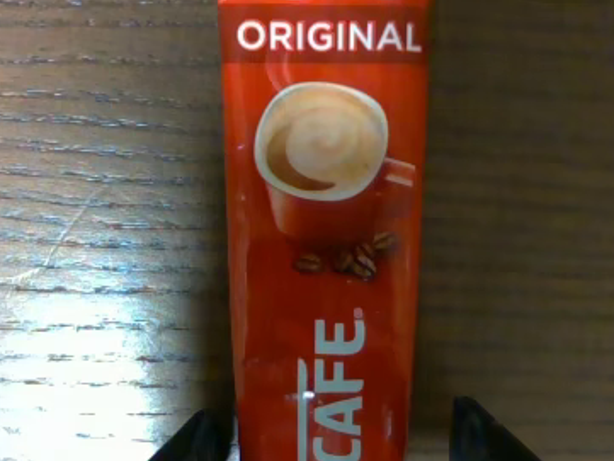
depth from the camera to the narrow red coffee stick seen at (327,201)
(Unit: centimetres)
About 7.5 cm from the camera.
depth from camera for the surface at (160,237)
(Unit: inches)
About 3.5 in.
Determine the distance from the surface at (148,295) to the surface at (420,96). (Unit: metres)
My estimate is 0.053 m.
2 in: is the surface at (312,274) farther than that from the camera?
Yep.
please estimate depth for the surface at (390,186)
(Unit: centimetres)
About 7.5 cm from the camera.
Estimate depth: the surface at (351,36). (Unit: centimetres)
Estimated at 7.1 cm.
